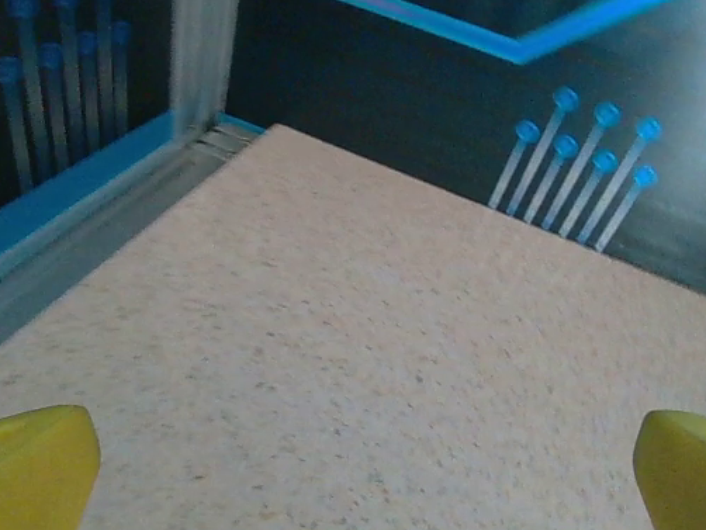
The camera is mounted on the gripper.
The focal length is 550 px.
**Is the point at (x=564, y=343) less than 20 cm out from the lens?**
nope

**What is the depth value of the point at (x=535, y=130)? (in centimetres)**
49

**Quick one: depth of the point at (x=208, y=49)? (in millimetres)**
528

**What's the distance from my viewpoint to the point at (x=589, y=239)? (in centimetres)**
53

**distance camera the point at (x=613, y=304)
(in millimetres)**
470

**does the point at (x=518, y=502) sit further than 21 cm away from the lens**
yep

